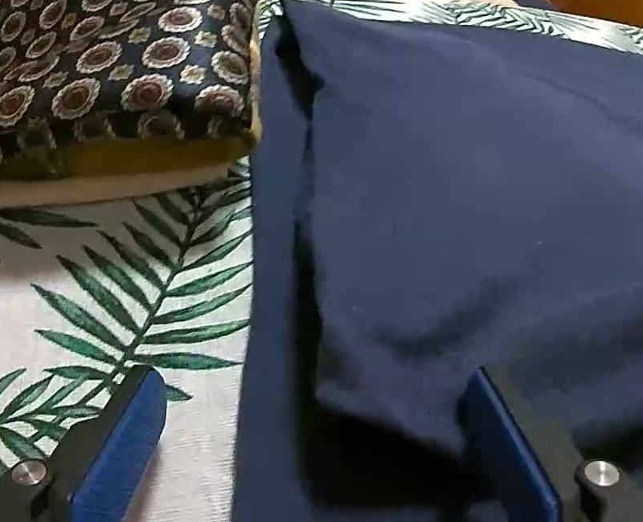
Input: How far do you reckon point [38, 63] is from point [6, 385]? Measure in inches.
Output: 4 inches
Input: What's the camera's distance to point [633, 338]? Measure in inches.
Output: 5 inches
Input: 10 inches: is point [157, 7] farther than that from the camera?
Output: no
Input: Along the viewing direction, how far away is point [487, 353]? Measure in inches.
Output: 5 inches
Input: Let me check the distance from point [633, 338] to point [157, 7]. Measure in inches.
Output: 8 inches
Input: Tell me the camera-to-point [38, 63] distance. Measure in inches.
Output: 6 inches
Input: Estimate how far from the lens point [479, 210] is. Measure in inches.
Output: 7 inches
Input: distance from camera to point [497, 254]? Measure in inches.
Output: 6 inches
